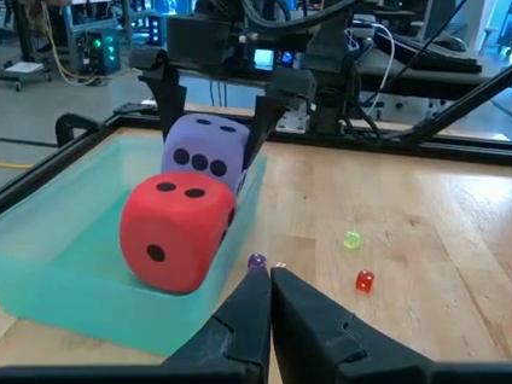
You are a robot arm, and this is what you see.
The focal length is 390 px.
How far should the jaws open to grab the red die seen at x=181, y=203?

Approx. 0.080 meters

